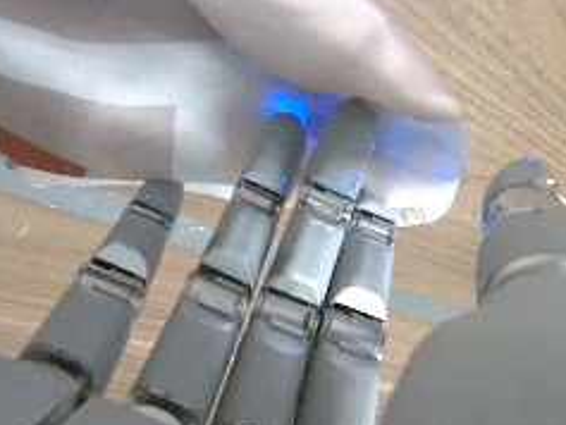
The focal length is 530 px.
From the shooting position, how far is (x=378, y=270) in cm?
12.9

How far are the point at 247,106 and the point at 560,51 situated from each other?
160 millimetres

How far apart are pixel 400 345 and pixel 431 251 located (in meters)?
0.102

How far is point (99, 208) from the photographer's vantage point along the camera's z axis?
9.86 inches

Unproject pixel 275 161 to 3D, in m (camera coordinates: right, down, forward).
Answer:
(-0.002, -0.011, 0.141)

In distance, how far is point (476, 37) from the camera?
9.15 inches

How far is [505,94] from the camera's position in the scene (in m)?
0.255

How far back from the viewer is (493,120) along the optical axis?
0.265 m

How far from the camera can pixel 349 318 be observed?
0.119 m

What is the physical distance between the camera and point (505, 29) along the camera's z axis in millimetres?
233

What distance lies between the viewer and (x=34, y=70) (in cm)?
16.4

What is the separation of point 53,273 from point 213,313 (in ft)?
0.624

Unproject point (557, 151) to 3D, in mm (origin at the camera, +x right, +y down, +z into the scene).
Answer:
(146, -28, 289)

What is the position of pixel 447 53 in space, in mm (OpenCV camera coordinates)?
(69, -59, 235)

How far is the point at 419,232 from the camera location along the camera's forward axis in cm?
31.1
